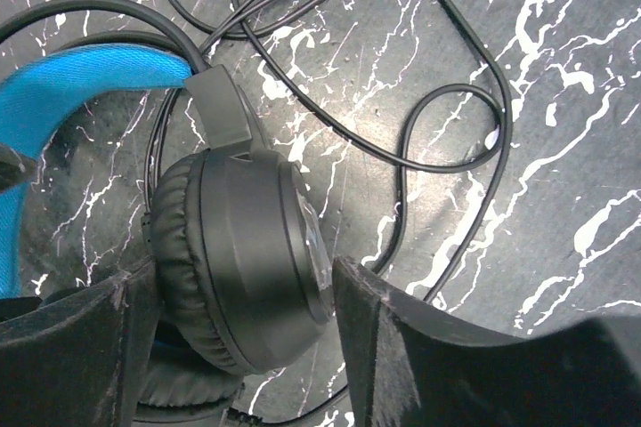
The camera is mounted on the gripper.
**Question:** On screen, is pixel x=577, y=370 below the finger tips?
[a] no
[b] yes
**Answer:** [b]

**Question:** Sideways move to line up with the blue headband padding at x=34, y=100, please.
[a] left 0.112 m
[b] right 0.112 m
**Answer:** [a]

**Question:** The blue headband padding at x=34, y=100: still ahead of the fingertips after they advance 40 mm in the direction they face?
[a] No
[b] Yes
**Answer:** [b]

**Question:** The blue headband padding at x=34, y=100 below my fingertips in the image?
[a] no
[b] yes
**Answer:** [a]

